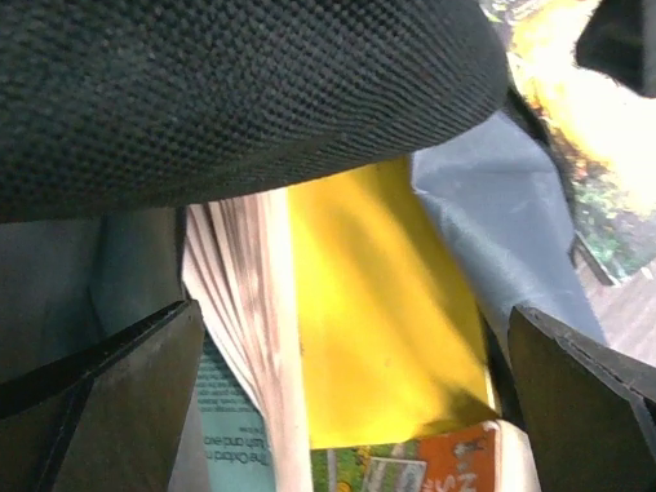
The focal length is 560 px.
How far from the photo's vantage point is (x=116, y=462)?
10.1cm

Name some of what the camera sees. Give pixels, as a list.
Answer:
- yellow book (385, 309)

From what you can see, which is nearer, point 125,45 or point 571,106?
point 125,45

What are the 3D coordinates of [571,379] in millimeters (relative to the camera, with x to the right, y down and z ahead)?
(45, 24, 99)

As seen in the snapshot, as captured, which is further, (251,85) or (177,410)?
(177,410)

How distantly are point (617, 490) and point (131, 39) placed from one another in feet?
0.309

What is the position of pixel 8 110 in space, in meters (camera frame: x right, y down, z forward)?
(-0.038, -0.016, 0.069)

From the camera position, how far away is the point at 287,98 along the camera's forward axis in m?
0.088

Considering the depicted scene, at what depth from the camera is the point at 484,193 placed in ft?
0.719

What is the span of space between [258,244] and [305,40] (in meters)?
0.111

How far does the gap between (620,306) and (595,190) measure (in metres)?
0.080

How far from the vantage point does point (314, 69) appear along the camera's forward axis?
0.087 metres

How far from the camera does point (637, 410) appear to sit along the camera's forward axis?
0.075 metres

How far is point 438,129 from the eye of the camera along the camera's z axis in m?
0.118

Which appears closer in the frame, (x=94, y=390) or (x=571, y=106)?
(x=94, y=390)

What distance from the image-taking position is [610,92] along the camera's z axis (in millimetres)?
360

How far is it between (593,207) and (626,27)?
139 mm

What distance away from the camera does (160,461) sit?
0.122 metres
